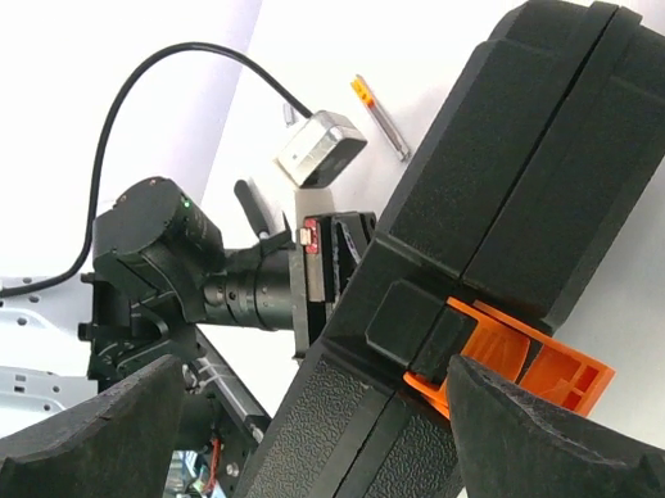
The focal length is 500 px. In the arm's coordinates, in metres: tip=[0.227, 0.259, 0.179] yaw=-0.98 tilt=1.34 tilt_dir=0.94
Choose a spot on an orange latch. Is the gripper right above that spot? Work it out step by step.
Orange latch: pixel (562, 375)
Spot straight below the gripper: (598, 394)
Error right in the picture ≈ 0.042 m, ignoring height (the point only appears left of the landing spot because of the viewpoint)
Error up in the picture ≈ -0.003 m
Picture right, in the arm's axes = (cos(yaw), sin(yaw)) = (cos(-0.98), sin(-0.98)) = (0.557, -0.830)
Picture up, in the arm's axes = (-sin(yaw), cos(yaw)) = (0.830, 0.557)
Move = error right × picture right + error up × picture up = 0.042 × (0.557, -0.830) + (-0.003) × (0.830, 0.557) = (0.021, -0.037) m
Goal = tip + move = (0.227, 0.259) + (0.021, -0.037) = (0.248, 0.222) m
Length of the move = √(0.021² + (-0.037)²) = 0.043 m
Lined up (within 0.02 m)? 0.043 ≥ 0.02, so no
